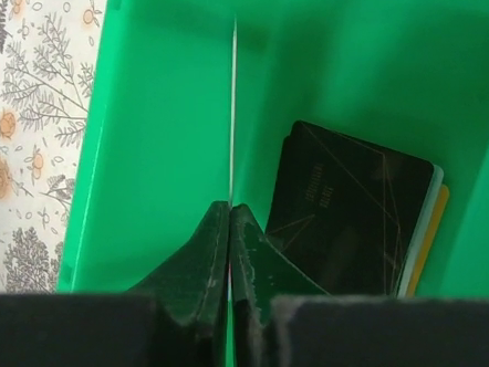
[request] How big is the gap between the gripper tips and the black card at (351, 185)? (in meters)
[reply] 0.047 m
